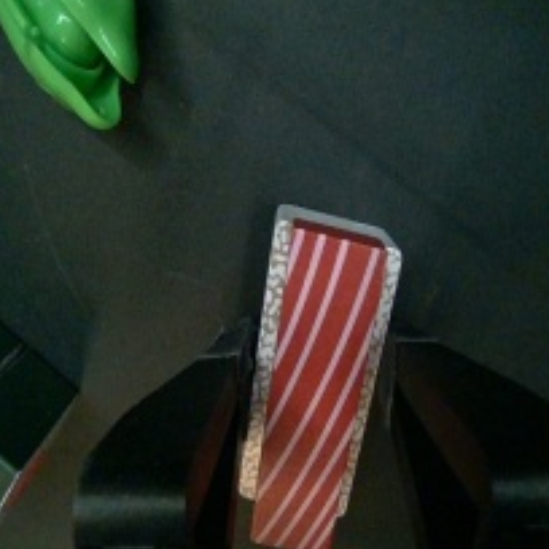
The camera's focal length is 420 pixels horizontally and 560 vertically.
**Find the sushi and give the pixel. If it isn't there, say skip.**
(313,391)

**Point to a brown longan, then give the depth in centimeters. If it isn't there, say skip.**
skip

